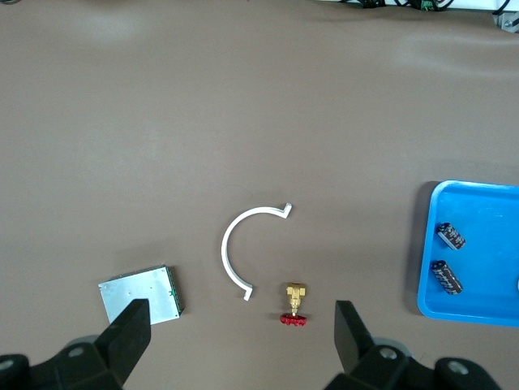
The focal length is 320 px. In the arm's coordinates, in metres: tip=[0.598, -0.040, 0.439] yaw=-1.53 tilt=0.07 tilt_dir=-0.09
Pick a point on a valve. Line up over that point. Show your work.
Valve: at (295, 302)
Going straight down, the gripper lands at: (255, 227)
Error right in the picture ≈ 0.073 m
Error up in the picture ≈ -0.139 m
Picture right, in the arm's axes = (cos(yaw), sin(yaw)) = (cos(-1.53), sin(-1.53)) = (0.041, -0.999)
Picture up, in the arm's axes = (-sin(yaw), cos(yaw)) = (0.999, 0.041)
Move = error right × picture right + error up × picture up = 0.073 × (0.041, -0.999) + (-0.139) × (0.999, 0.041) = (-0.136, -0.079) m
Goal = tip + move = (0.598, -0.040) + (-0.136, -0.079) = (0.462, -0.119) m
Length of the move = √((-0.136)² + (-0.079)²) = 0.157 m
Already lined up (within 0.02 m)? 0.157 ≥ 0.02, so no
